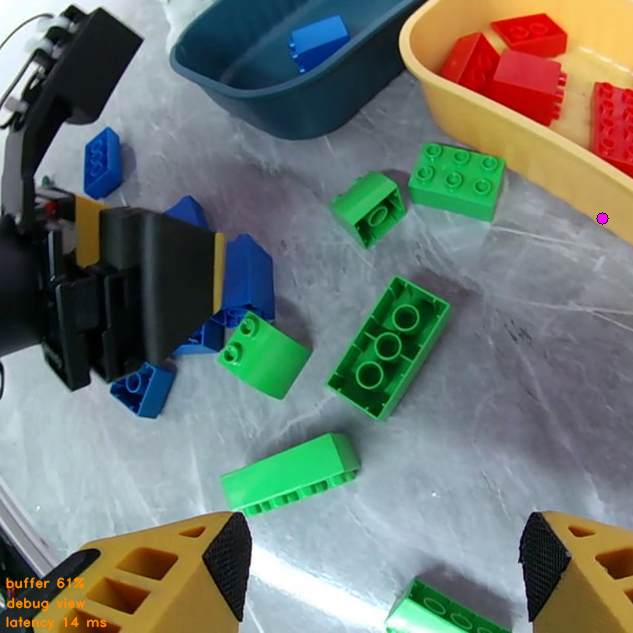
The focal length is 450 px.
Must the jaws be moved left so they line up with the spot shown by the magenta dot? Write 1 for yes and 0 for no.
0

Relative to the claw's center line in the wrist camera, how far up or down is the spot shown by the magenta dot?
3.6 centimeters up

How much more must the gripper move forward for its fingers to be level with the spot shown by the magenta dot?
15.4 centimeters

